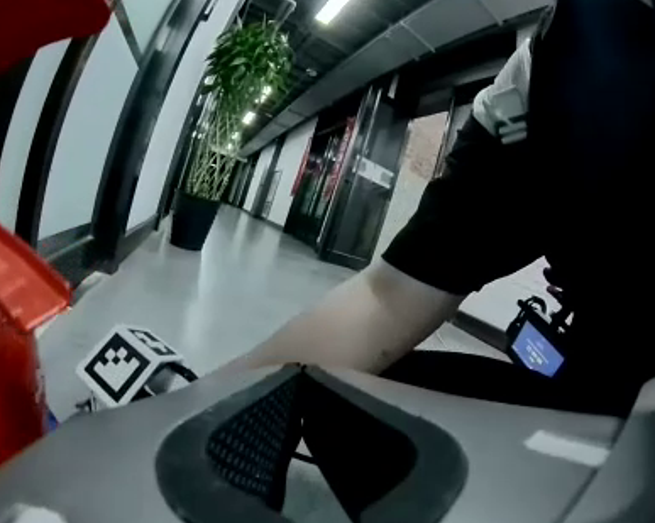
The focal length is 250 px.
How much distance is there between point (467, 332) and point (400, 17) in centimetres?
383.7

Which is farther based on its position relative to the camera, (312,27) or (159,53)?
(312,27)

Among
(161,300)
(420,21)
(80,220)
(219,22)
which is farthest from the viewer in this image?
(420,21)

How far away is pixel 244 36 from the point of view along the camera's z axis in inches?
51.16

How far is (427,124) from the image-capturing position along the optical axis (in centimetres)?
345.1

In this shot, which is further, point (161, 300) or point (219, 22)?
point (219, 22)

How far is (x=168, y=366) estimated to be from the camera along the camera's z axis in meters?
0.228

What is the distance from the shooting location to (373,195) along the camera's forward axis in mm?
3689

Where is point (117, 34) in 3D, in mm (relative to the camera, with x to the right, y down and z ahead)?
(-556, -613, 394)

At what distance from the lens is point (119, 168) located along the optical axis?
0.787 m

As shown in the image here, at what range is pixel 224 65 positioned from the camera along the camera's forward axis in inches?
52.28

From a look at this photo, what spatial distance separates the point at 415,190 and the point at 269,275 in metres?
2.671

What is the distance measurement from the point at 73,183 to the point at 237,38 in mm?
1543

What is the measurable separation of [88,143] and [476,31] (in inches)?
142.58

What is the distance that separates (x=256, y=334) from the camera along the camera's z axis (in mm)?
985

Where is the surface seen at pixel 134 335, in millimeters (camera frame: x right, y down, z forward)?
(-189, 78, 209)

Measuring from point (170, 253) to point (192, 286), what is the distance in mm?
547

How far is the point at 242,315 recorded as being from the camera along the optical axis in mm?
1092

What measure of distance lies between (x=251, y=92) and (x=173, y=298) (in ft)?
4.795

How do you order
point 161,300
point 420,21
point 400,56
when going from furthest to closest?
point 400,56, point 420,21, point 161,300

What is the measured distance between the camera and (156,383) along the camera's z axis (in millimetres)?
216

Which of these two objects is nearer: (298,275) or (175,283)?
(175,283)

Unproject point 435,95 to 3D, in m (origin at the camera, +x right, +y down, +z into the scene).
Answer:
(1.607, -2.333, 3.118)
